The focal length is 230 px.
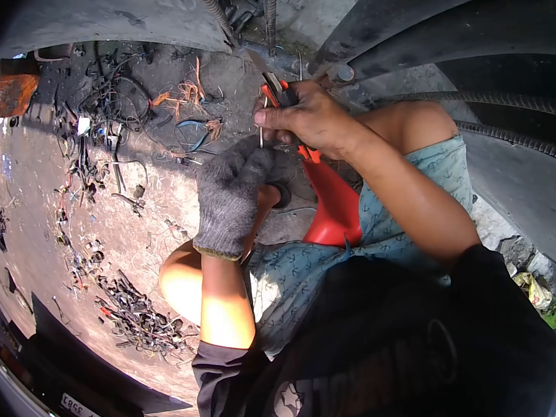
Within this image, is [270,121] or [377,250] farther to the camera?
[377,250]

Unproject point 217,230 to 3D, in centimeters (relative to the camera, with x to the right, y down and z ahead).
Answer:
(-6.5, 2.3, 24.0)

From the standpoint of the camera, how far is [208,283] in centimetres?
26.4

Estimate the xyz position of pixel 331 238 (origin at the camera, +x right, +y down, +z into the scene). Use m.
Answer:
(0.090, 0.051, 0.384)

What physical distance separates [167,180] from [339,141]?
69.8cm

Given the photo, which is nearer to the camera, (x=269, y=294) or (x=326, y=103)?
(x=326, y=103)

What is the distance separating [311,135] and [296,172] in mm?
548

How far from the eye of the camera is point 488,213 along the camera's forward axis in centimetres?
77.2

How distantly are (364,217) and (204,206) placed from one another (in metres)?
0.26

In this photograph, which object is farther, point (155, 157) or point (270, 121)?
point (155, 157)

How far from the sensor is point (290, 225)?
0.82 m

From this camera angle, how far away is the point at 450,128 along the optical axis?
0.24 metres

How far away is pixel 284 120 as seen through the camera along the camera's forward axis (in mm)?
212

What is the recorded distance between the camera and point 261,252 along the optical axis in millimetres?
396

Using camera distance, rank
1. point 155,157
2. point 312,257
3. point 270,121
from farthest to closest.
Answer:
point 155,157, point 312,257, point 270,121

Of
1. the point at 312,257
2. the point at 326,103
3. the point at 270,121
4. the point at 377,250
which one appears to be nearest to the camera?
the point at 326,103

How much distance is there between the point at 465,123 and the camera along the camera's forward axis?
0.24 meters

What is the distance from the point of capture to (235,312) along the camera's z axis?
0.27m

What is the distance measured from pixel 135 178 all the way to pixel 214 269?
67.1 cm

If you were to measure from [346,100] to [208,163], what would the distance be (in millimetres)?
418

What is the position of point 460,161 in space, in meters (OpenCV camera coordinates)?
(0.253, -0.070, 0.245)

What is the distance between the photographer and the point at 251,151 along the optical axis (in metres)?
0.25

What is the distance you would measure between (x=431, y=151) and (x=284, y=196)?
1.636 ft
